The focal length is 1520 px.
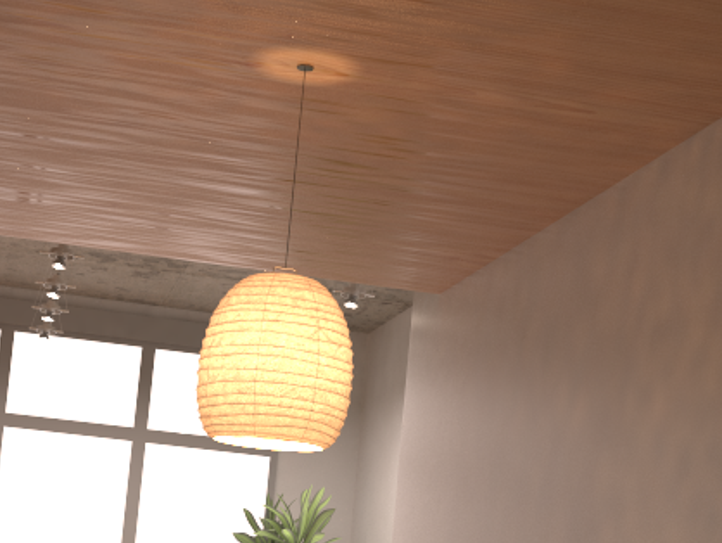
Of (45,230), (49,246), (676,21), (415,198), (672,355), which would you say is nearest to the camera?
(676,21)

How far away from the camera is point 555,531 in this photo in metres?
5.10

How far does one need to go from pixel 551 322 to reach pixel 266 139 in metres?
1.27

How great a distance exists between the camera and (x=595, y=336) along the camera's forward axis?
5029mm

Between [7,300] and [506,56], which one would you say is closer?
[506,56]

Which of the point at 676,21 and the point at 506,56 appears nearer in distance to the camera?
the point at 676,21

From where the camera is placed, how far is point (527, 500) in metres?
5.41

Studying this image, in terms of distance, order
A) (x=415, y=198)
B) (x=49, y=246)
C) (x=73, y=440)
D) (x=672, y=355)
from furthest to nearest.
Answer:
1. (x=73, y=440)
2. (x=49, y=246)
3. (x=415, y=198)
4. (x=672, y=355)

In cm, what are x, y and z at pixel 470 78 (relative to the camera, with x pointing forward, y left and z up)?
(422, -29, 51)

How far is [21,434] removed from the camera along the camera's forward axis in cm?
1069

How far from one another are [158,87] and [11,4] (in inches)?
25.1

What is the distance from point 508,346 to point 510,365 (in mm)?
86

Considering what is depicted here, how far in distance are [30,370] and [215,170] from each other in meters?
5.91

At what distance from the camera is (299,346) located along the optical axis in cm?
387

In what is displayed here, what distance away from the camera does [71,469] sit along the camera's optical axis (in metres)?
10.7

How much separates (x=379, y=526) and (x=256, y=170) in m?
5.51

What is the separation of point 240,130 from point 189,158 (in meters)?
0.40

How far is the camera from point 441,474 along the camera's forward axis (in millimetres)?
6503

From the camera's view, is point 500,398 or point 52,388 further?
point 52,388

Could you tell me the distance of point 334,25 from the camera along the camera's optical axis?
392 centimetres

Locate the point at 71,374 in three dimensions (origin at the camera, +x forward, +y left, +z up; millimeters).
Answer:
(10856, 2081, -734)

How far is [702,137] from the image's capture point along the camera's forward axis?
447 cm

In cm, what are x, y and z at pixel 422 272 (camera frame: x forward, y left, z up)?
(655, -26, -1)
